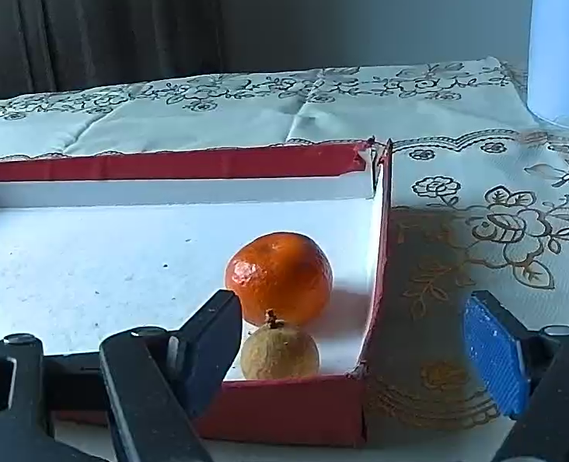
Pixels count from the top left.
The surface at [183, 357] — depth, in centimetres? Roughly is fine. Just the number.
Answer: 10
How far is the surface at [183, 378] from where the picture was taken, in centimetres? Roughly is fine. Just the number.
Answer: 10
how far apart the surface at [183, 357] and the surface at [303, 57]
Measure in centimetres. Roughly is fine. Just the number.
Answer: 125
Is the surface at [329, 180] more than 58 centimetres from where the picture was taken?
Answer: no
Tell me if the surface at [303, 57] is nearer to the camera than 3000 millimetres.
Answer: yes
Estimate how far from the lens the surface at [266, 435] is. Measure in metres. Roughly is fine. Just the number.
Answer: 0.19
